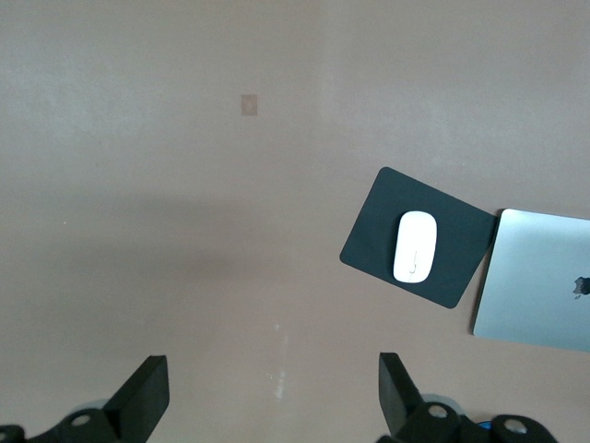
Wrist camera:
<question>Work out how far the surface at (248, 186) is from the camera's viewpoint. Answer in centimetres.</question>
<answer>Roughly 54.9 centimetres.</answer>
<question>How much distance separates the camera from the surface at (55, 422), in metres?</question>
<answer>Roughly 0.635 metres.</answer>
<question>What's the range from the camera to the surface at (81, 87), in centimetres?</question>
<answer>Roughly 52.8 centimetres.</answer>
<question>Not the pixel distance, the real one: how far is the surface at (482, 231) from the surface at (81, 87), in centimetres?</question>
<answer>Roughly 64.6 centimetres.</answer>
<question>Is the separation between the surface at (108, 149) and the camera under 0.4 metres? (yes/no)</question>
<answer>No.</answer>
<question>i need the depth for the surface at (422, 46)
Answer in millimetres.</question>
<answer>Roughly 505 millimetres.</answer>
